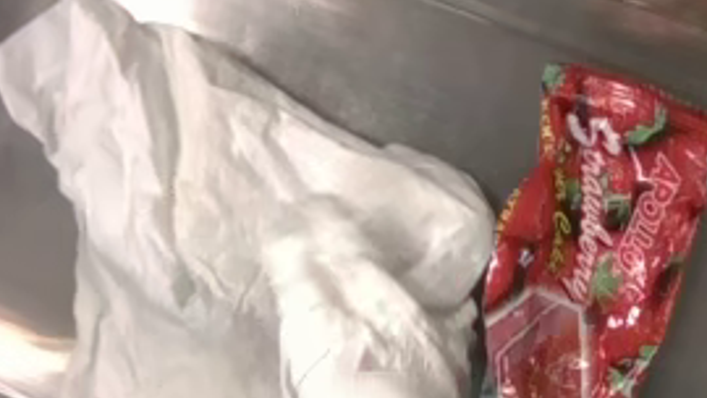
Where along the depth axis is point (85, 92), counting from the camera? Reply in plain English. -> Point (85, 92) is at a depth of 26.4 cm.
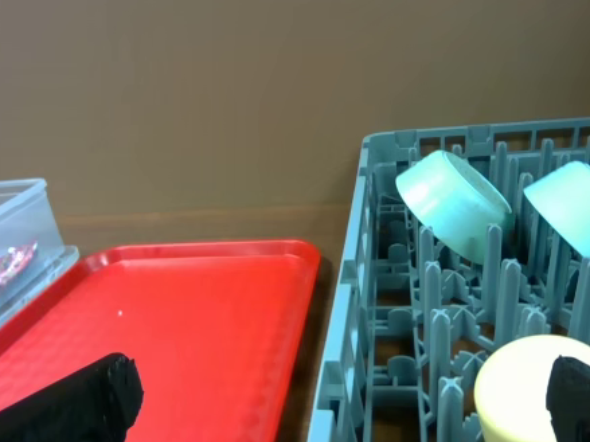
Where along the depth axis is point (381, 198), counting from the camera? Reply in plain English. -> Point (381, 198) is at a depth of 57.8 cm.
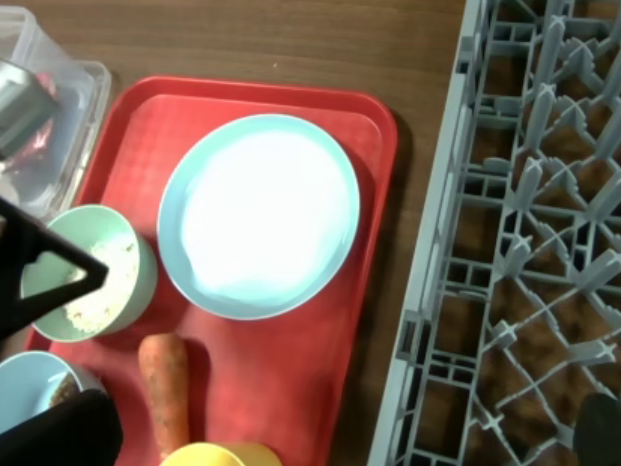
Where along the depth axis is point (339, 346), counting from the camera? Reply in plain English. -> Point (339, 346) is at a depth of 38.8 cm.
